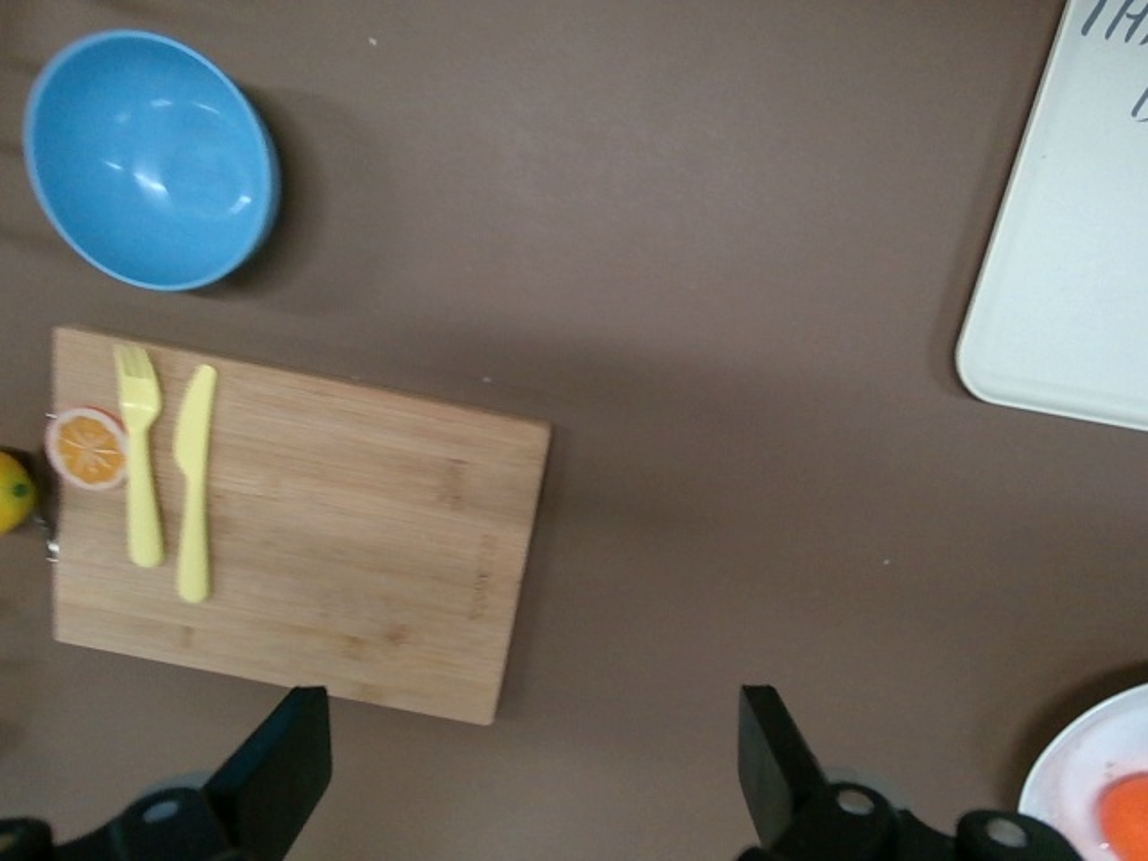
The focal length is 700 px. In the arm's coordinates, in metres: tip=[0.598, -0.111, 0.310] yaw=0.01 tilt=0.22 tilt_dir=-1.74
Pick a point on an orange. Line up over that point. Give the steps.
Orange: pixel (85, 443)
Going straight down, the gripper lands at: (581, 391)
Gap right in the image: about -0.336 m
Gap up in the image: about -0.027 m
Image right, in the arm's axes = (cos(yaw), sin(yaw)) = (cos(0.01), sin(0.01)) = (1.000, 0.010)
Image up, in the arm's axes = (-sin(yaw), cos(yaw)) = (-0.010, 1.000)
Move = gap right * image right + gap up * image up = -0.336 * (1.000, 0.010) + (-0.027) * (-0.010, 1.000) = (-0.336, -0.030) m
Goal = tip + move = (0.598, -0.111) + (-0.336, -0.030) = (0.262, -0.141) m
Distance to move = sqrt((-0.336)^2 + (-0.030)^2) = 0.337 m
Lined up to begin with (within 0.02 m)? 0.337 >= 0.02, so no
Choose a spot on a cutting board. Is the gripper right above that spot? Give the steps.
Cutting board: pixel (372, 510)
Going straight down, the gripper lands at: (581, 391)
Gap right in the image: about -0.145 m
Gap up in the image: about -0.078 m
Image right, in the arm's axes = (cos(yaw), sin(yaw)) = (cos(0.01), sin(0.01)) = (1.000, 0.010)
Image up, in the arm's axes = (-sin(yaw), cos(yaw)) = (-0.010, 1.000)
Move = gap right * image right + gap up * image up = -0.145 * (1.000, 0.010) + (-0.078) * (-0.010, 1.000) = (-0.144, -0.079) m
Goal = tip + move = (0.598, -0.111) + (-0.144, -0.079) = (0.454, -0.190) m
Distance to move = sqrt((-0.144)^2 + (-0.079)^2) = 0.164 m
Lined up (within 0.02 m)? 0.164 >= 0.02, so no
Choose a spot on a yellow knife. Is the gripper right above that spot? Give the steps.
Yellow knife: pixel (192, 578)
Going straight down, the gripper lands at: (581, 391)
Gap right in the image: about -0.278 m
Gap up in the image: about -0.126 m
Image right, in the arm's axes = (cos(yaw), sin(yaw)) = (cos(0.01), sin(0.01)) = (1.000, 0.010)
Image up, in the arm's axes = (-sin(yaw), cos(yaw)) = (-0.010, 1.000)
Move = gap right * image right + gap up * image up = -0.278 * (1.000, 0.010) + (-0.126) * (-0.010, 1.000) = (-0.277, -0.129) m
Goal = tip + move = (0.598, -0.111) + (-0.277, -0.129) = (0.321, -0.240) m
Distance to move = sqrt((-0.277)^2 + (-0.129)^2) = 0.306 m
Lined up (within 0.02 m)? 0.306 >= 0.02, so no
